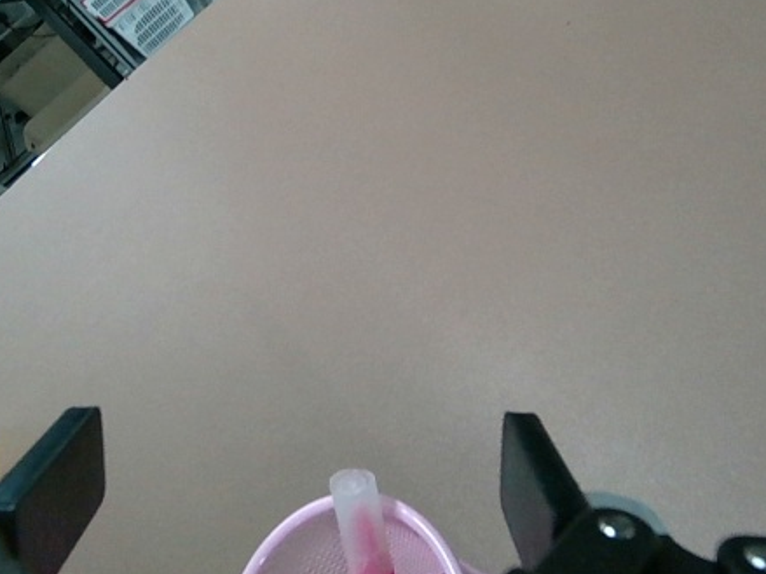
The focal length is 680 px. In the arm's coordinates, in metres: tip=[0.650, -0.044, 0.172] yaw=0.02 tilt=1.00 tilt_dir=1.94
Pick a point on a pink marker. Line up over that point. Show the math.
Pink marker: pixel (358, 503)
Where the gripper would land: (433, 553)
Error right in the image ≈ -0.018 m
Error up in the image ≈ 0.013 m
Image right, in the arm's axes = (cos(yaw), sin(yaw)) = (cos(0.02), sin(0.02)) = (1.000, 0.020)
Image up, in the arm's axes = (-sin(yaw), cos(yaw)) = (-0.020, 1.000)
Move = error right × image right + error up × image up = -0.018 × (1.000, 0.020) + 0.013 × (-0.020, 1.000) = (-0.018, 0.013) m
Goal = tip + move = (0.650, -0.044) + (-0.018, 0.013) = (0.632, -0.031) m
Distance to move = √((-0.018)² + 0.013²) = 0.022 m
Lined up to begin with (within 0.02 m)? 0.022 ≥ 0.02, so no
